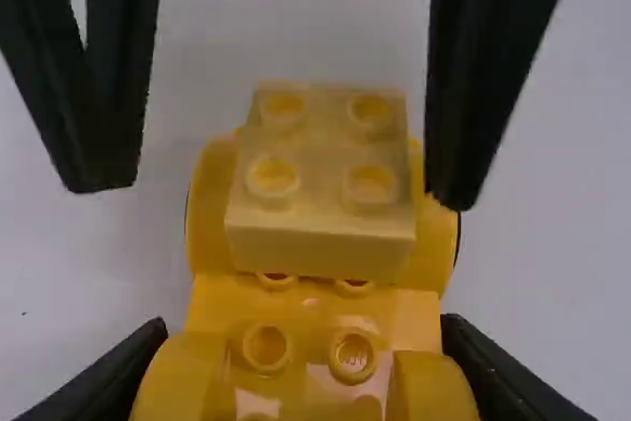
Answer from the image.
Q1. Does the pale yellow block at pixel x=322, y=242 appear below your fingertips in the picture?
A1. No.

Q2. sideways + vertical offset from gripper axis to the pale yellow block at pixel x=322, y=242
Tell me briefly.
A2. Move 0.3 cm to the right and 3.6 cm up.

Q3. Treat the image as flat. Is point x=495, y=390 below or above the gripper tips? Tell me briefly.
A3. Point x=495, y=390 appears below the gripper tips in the image.

